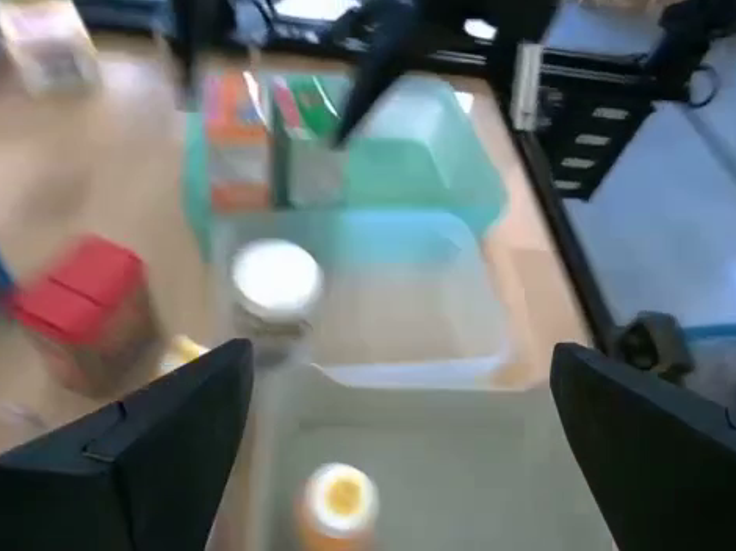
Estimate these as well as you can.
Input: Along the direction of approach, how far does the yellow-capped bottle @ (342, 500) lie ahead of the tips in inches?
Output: 3
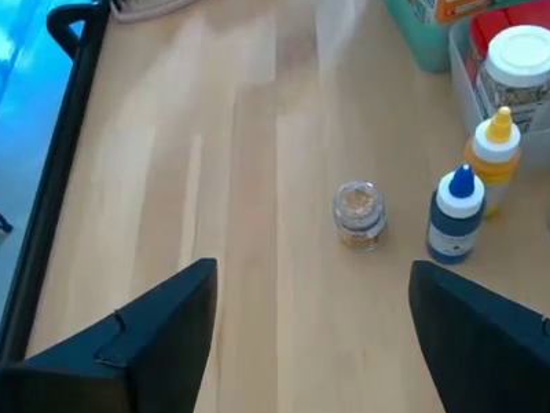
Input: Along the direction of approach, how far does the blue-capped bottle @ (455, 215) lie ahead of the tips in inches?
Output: 6
